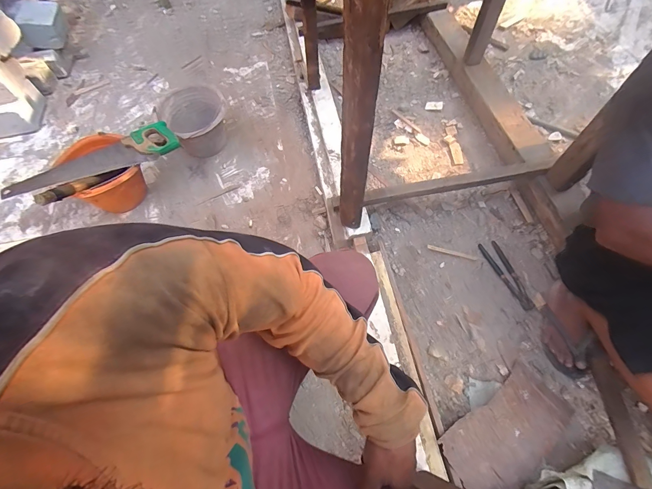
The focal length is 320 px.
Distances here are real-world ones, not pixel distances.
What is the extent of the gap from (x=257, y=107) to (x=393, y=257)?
83.1 cm

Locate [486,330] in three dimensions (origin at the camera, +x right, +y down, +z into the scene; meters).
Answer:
(0.436, 0.235, 0.869)

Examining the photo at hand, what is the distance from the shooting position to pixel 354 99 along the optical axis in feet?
1.891

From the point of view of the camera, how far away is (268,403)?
1.549ft

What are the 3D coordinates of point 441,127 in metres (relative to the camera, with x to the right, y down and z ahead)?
(0.447, -0.454, 1.240)

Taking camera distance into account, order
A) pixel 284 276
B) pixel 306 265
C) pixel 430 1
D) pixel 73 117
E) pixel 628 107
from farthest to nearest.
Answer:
pixel 430 1
pixel 73 117
pixel 628 107
pixel 306 265
pixel 284 276

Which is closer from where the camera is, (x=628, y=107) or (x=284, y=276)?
(x=284, y=276)

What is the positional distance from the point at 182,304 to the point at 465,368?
812 millimetres

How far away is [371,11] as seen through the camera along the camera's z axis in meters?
0.452

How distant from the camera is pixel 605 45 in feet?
4.729

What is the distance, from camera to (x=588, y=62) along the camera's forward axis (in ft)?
4.522

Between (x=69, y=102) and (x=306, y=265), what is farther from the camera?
(x=69, y=102)

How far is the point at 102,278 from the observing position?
0.599 feet

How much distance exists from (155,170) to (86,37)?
1.018 metres

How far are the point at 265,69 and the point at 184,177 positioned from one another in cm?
63.4

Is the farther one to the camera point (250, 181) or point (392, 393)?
point (250, 181)

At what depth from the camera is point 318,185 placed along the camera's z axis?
1.081 m

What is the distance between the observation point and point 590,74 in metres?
1.338

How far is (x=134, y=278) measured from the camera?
197mm

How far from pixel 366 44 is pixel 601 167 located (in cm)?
49.8

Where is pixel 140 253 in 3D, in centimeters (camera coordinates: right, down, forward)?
(-11.9, 0.6, 20.5)

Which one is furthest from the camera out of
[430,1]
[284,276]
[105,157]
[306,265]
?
[430,1]

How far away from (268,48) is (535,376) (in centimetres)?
163.0
